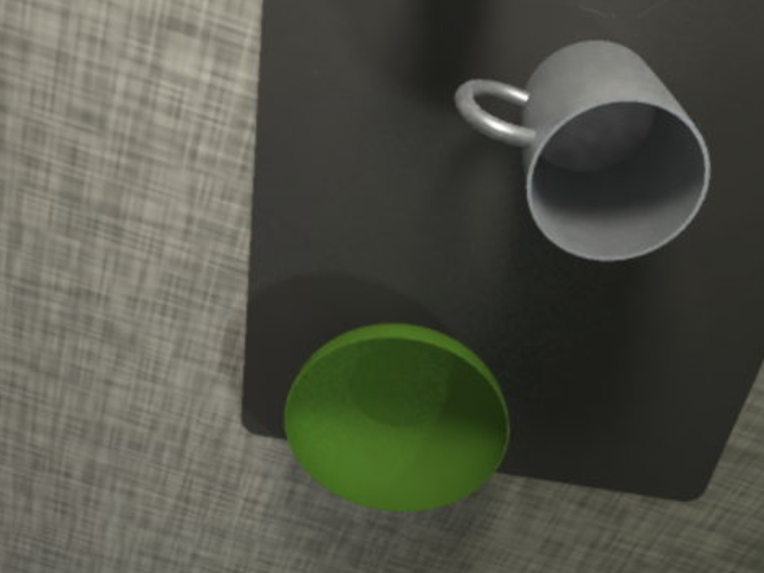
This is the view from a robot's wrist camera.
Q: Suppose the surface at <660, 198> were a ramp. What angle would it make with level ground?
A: 89 degrees.
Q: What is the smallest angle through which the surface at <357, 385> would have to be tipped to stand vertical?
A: 89 degrees.
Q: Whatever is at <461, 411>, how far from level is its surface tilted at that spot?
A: 29 degrees.
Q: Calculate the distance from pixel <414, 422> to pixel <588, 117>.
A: 266 millimetres.
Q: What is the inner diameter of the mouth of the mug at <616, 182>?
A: 84 millimetres.
